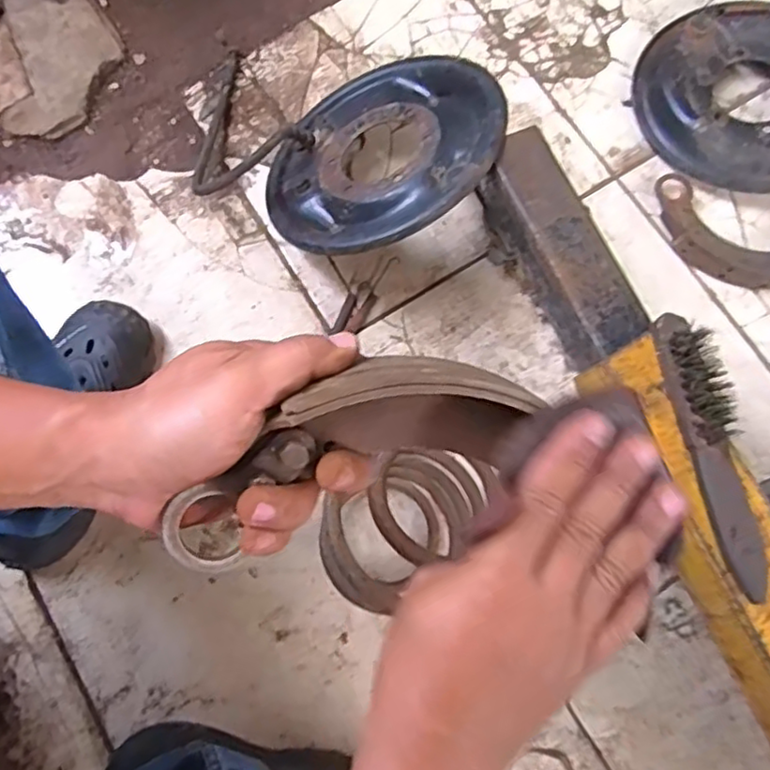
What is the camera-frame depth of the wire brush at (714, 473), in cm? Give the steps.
Opposite edges: (668, 314), (765, 602)
Physical size across the line of sight ~ 24.9 cm
Size in the image = sqrt((765 - 668)**2 + (602 - 314)**2) = 304 px
Focal length ~ 650 px
Depth = focal length * physical size / size in the image = 650 * 24.9 / 304 = 53.2 cm
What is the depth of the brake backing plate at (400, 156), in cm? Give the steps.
Opposite edges: (272, 223), (501, 86)
Physical size across the line of sight ~ 29.0 cm
Size in the image = sqrt((501 - 272)**2 + (223 - 86)**2) = 267 px
Depth = focal length * physical size / size in the image = 650 * 29.0 / 267 = 70.6 cm
